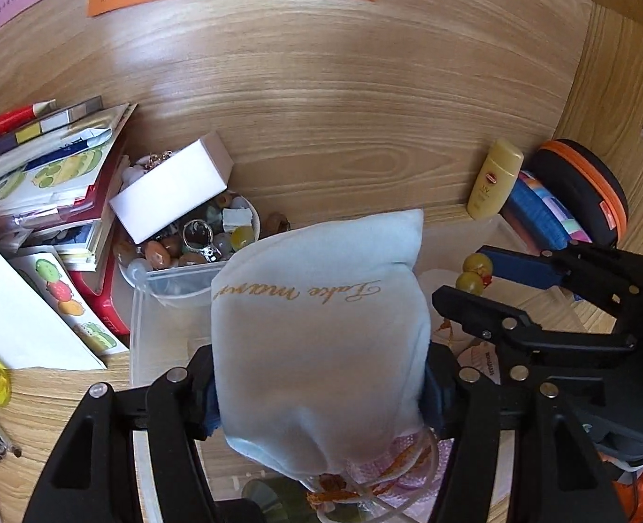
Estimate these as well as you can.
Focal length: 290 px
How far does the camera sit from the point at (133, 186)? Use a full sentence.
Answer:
The z-distance from the camera to the point at (133, 186) is 0.136 meters.
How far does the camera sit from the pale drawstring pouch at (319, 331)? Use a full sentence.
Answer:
The z-distance from the camera to the pale drawstring pouch at (319, 331) is 0.085 meters.
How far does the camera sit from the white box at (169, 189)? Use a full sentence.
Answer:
The z-distance from the camera to the white box at (169, 189) is 0.144 meters.
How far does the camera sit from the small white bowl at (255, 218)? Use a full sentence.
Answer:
The z-distance from the camera to the small white bowl at (255, 218) is 0.200 meters.
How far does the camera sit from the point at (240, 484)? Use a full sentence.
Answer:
The z-distance from the camera to the point at (240, 484) is 0.131 meters.
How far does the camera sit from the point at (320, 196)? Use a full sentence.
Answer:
The z-distance from the camera to the point at (320, 196) is 0.269 meters.
